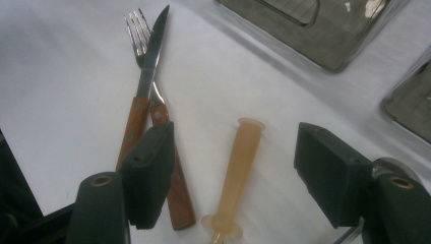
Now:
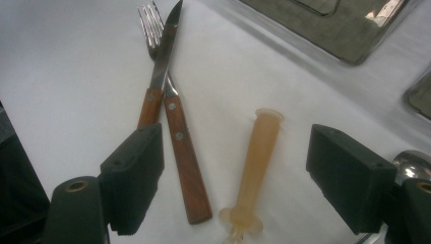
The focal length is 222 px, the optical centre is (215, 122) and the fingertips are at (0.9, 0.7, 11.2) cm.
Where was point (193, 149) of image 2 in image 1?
[178, 157]
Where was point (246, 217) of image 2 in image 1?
[226, 223]
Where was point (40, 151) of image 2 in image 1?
[30, 159]
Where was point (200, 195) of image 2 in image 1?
[184, 202]
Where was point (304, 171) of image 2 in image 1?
[288, 172]
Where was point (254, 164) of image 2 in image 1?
[235, 172]
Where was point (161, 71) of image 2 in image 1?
[147, 79]
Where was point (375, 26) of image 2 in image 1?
[353, 36]
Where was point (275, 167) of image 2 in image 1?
[256, 173]
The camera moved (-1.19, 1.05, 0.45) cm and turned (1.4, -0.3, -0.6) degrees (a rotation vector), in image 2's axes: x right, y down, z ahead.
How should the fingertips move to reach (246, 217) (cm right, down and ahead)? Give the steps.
In image 1: (226, 223)
Lens distortion: small
Without the rotation = (226, 223) rotated by (-1.4, 0.3, 0.6) degrees = (226, 230)
Shift in x = 226 - 246 = -20 px
Pixels from centre = 226 - 215 = 11 px
Depth = (focal length × move right - pixels from centre × move ahead) / shift = (222 × (-1.19) - 11 × 0.45) / (-20) = (-264.18 - 4.95) / (-20) = -269.13 / (-20) = 13.5 cm
Right of the camera = (x - centre x) × depth / focal length = (246 - 215) × 13.5 / 222 = 1.9 cm
Down from the camera = (y - centre y) × depth / focal length = (217 - 122) × 13.5 / 222 = 5.8 cm
Offset = (right, down, depth) - fingertips = (1.9, 5.8, 13.5) - (0.9, 0.7, 11.2) = (1.0, 5.1, 2.3) cm
Would closing now pinch that exact spot? no
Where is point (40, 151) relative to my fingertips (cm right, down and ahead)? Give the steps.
In image 1: (30, 159)
Lens distortion: small
Without the rotation = (30, 159) rotated by (-1.4, 0.3, 0.6) degrees = (31, 162)
Shift in y = 162 - 151 = 11 px
Pixels from centre = 162 - 122 = 40 px
Depth = (focal length × move down - pixels from centre × move ahead) / shift = (222 × 1.05 - 40 × 0.45) / 11 = (233.1 - 18) / 11 = 215.1 / 11 = 19.6 cm
Right of the camera ≈ -15.7 cm
Down from the camera ≈ 2.7 cm
Offset = (right, down, depth) - fingertips = (-15.7, 2.7, 19.6) - (0.9, 0.7, 11.2) = (-16.6, 2.0, 8.4) cm
Would closing now pinch that exact spot? no
